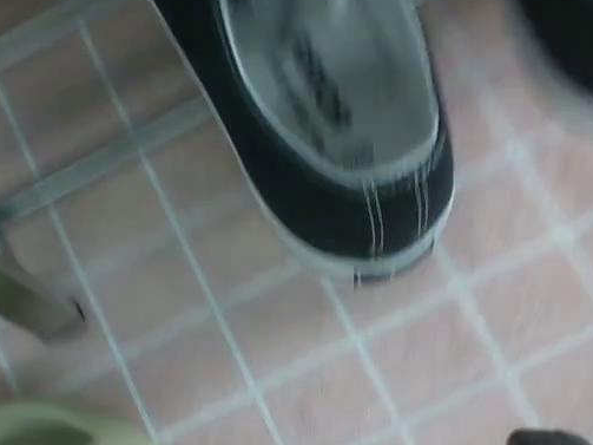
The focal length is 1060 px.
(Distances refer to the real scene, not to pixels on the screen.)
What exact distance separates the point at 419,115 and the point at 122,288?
20.1cm

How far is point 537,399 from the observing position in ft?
1.500

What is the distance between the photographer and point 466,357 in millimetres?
464

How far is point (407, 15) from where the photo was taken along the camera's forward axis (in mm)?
342

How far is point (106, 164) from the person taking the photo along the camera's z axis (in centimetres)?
49.8

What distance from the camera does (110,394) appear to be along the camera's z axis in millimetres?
469

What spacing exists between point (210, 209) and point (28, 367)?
0.111 m

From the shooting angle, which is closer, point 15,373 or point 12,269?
point 12,269

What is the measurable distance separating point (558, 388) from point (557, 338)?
0.021 m

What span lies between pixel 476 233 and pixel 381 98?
0.156 m

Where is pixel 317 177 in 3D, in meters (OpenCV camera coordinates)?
(0.006, -0.014, 0.331)

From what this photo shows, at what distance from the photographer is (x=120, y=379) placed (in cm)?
47.1

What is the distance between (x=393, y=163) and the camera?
32.3 centimetres

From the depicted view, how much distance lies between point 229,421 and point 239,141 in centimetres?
15.1

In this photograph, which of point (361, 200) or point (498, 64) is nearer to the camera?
point (361, 200)

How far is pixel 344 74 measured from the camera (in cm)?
34.3

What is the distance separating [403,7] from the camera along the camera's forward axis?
1.126 feet

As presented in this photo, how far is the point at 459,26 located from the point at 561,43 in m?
0.136

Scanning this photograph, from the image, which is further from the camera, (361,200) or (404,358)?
(404,358)

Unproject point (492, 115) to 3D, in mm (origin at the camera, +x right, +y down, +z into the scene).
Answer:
(86, -48, 491)

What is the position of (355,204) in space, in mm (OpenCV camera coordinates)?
(18, -5, 333)
